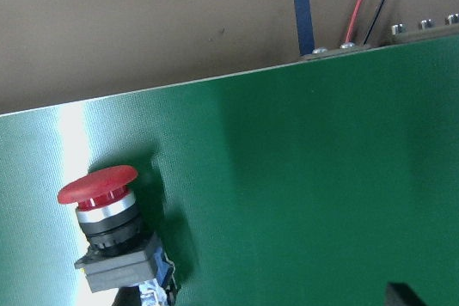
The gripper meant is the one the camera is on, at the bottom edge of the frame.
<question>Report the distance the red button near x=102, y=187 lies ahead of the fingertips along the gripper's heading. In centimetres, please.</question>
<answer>3.1</answer>
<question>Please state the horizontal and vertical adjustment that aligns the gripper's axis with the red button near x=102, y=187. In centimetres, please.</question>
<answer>7.2 to the left, then 3.7 up</answer>
